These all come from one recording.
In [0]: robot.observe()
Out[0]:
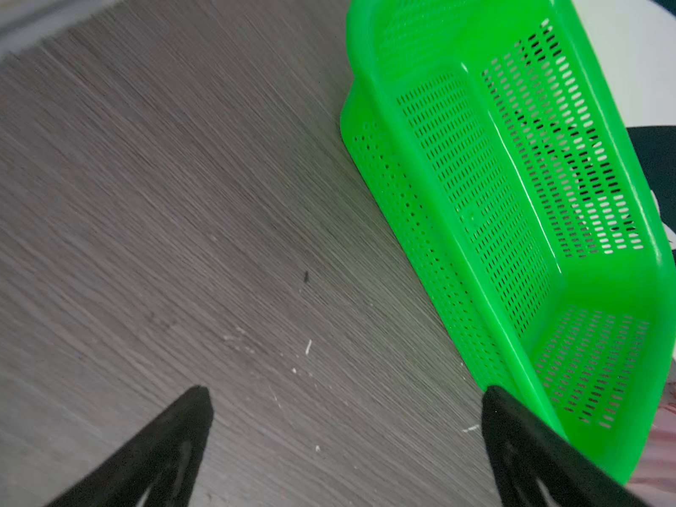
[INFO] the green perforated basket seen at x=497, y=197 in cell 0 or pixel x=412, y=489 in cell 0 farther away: green perforated basket seen at x=497, y=197 in cell 0
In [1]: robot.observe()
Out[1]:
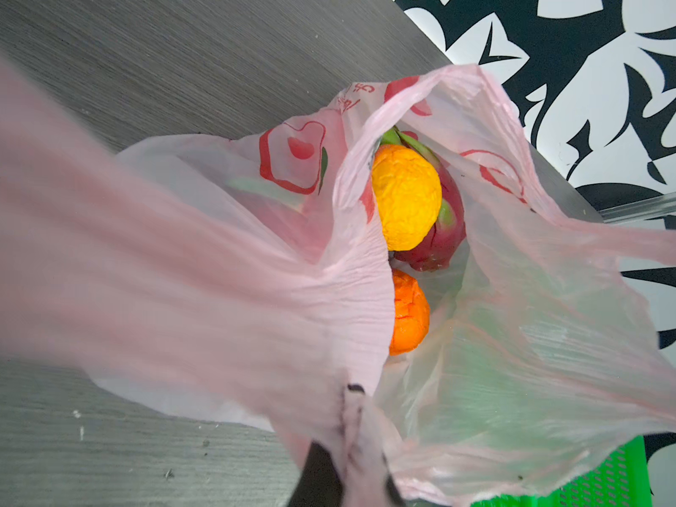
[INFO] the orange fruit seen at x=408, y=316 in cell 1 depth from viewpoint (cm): 20.4
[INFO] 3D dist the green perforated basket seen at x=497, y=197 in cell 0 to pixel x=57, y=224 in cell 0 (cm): 38.9
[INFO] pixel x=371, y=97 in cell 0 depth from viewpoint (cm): 16.2
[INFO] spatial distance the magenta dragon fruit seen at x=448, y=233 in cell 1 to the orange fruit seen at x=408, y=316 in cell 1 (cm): 7.0
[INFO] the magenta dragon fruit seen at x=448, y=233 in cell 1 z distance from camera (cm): 22.1
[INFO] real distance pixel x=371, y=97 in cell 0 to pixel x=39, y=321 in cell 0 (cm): 21.5
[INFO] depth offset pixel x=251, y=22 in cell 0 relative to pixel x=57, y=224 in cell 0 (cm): 6.4
